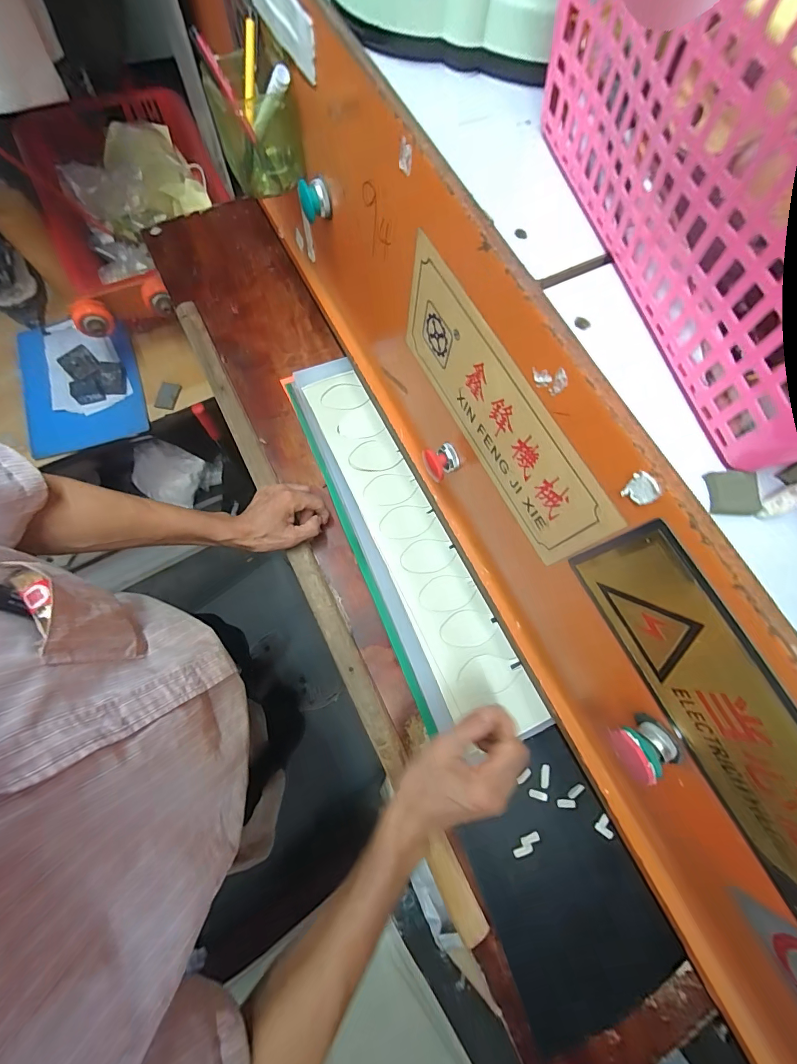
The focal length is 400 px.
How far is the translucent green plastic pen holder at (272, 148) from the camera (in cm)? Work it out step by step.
Edge pixels: (235, 50), (281, 195)
Actual size ≈ 16.4 cm
Apparent size = √((281 - 235)² + (195 - 50)²) = 152 px
Depth = focal length × actual size / apparent size = 400 × 16.4 / 152 = 43.2 cm
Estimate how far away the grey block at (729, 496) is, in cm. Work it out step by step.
Edge pixels: (707, 490), (759, 490)
Actual size ≈ 2.9 cm
Apparent size = 759 - 707 = 52 px
Depth = focal length × actual size / apparent size = 400 × 2.9 / 52 = 22.3 cm
